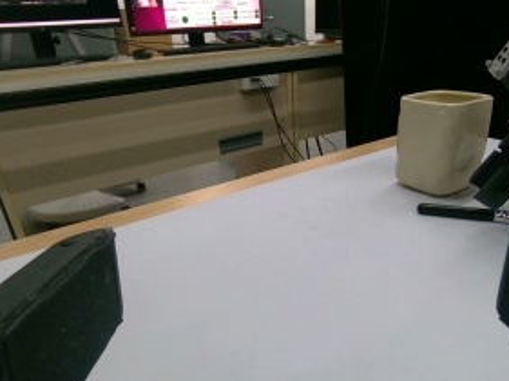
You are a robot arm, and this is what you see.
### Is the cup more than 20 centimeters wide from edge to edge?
No

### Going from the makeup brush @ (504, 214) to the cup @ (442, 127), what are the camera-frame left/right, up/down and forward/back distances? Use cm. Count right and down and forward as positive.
-5.1, -9.4, +2.7

